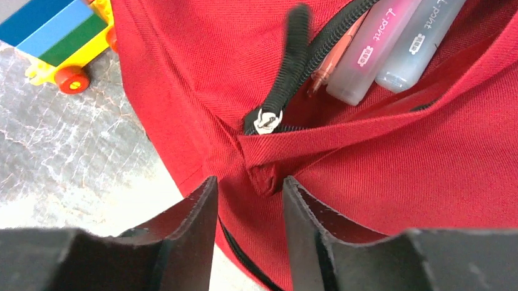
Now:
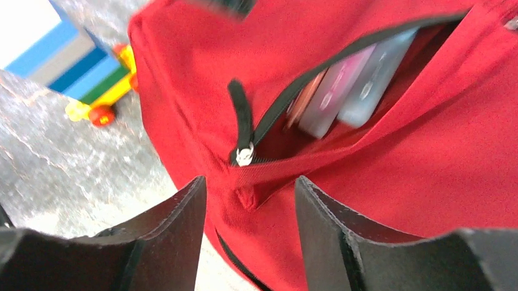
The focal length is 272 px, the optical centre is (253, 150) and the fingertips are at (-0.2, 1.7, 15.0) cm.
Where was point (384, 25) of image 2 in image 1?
out of view
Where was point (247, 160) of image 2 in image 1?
[270, 127]
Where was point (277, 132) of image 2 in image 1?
[300, 95]
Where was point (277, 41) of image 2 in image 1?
out of view
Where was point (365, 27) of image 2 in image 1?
out of view
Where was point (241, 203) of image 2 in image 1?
[254, 187]
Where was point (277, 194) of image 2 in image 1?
[302, 175]
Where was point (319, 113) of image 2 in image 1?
[355, 73]
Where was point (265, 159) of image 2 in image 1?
[290, 127]
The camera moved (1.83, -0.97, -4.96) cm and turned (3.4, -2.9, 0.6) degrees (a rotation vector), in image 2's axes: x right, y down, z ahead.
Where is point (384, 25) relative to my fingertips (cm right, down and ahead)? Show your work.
In image 1: out of view, so can't triangulate
Depth ≈ 16.6 cm
Right of the camera = (x − centre x) × depth ÷ focal length = (384 − 253) × 16.6 ÷ 272 = 8.0 cm
Down from the camera = (y − centre y) × depth ÷ focal length = (25 − 150) × 16.6 ÷ 272 = -7.6 cm
From the fingertips = (right, down, depth) − fingertips = (8.0, -7.6, 16.6) − (-0.2, 1.7, 15.0) = (8.2, -9.3, 1.6) cm
Between the fingers? no
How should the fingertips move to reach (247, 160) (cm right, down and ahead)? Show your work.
In image 1: (270, 127)
Lens distortion: small
Corrected for the turn = (270, 127) rotated by (-3.4, 2.9, -0.6) degrees = (284, 143)
Disparity in x = 284 − 247 = 37 px
Pixels from centre = 284 − 253 = 31 px
Depth = (focal length × move right − pixels from centre × move ahead) ÷ disparity = (272 × 1.83 − 31 × (-4.96)) ÷ 37 = (497.76 − (-153.76)) ÷ 37 = 651.52 ÷ 37 = 17.6 cm
Right of the camera = (x − centre x) × depth ÷ focal length = (247 − 253) × 17.6 ÷ 272 = -0.4 cm
Down from the camera = (y − centre y) × depth ÷ focal length = (160 − 150) × 17.6 ÷ 272 = 0.6 cm
From the fingertips = (right, down, depth) − fingertips = (-0.4, 0.6, 17.6) − (-0.2, 1.7, 15.0) = (-0.2, -1.1, 2.6) cm
Between the fingers? no
